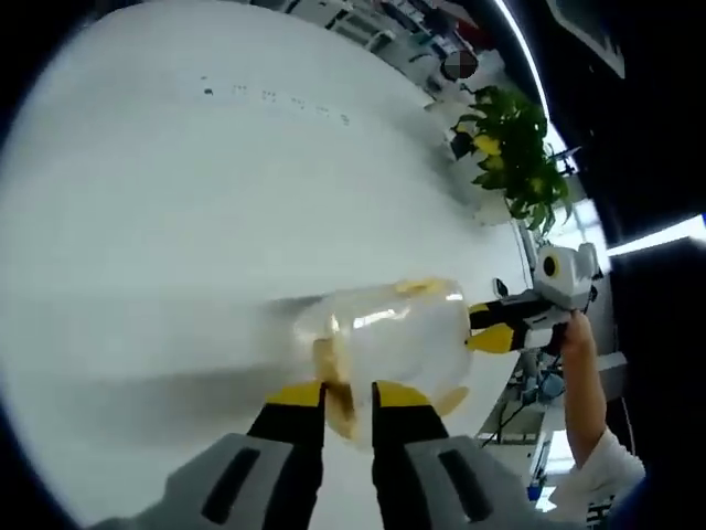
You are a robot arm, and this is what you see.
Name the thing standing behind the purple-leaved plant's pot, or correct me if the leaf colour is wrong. The plant's leaves are green.
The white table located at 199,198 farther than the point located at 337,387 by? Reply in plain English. The depth of the white table located at 199,198 minus the depth of the point located at 337,387 comes out to 0.044 m.
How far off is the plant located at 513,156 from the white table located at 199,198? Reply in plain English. distance from the white table located at 199,198 to the plant located at 513,156 is roughly 0.528 m
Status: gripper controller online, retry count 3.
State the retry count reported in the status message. The reported retry count is 3.
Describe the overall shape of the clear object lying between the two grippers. It is roughly cylindrical, with rounded edges.
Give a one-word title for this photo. Gripping
